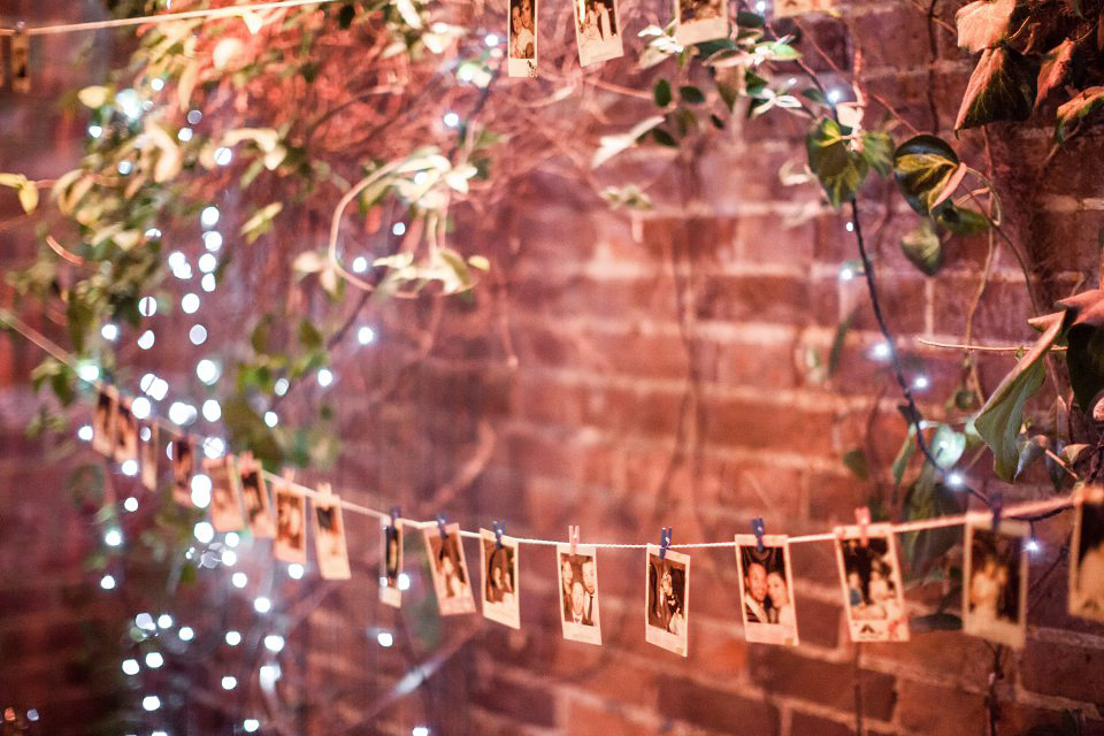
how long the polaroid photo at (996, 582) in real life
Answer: Around 3.2 inches
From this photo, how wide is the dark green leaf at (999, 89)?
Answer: Around 2.0 inches
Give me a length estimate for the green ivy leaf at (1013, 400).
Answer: Around 4.3 inches
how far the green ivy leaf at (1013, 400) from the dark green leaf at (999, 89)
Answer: Around 9.2 inches
